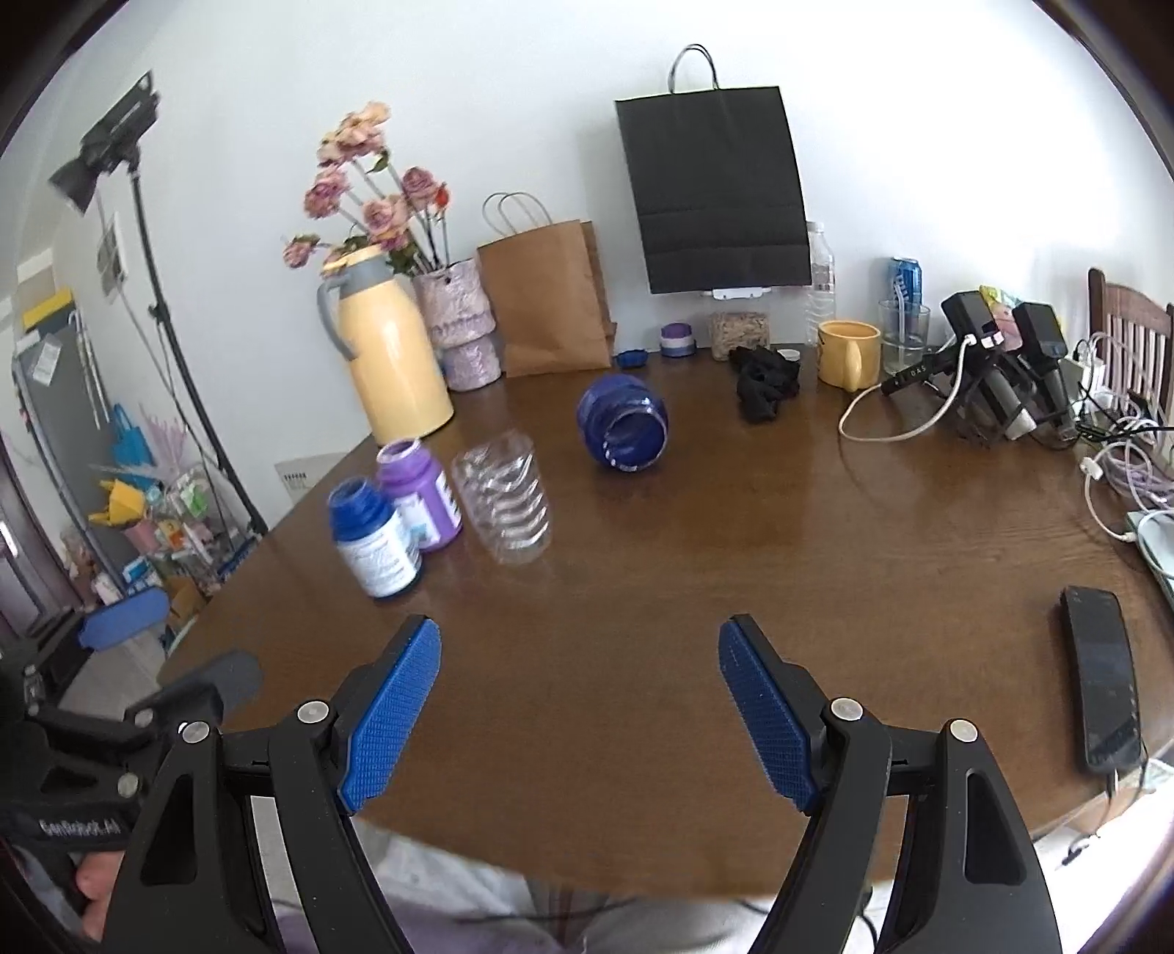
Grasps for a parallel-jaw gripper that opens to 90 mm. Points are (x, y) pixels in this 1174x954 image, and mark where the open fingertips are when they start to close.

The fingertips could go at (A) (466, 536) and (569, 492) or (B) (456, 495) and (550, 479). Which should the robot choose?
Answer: B

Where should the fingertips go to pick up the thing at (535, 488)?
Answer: [[451, 506], [552, 470]]

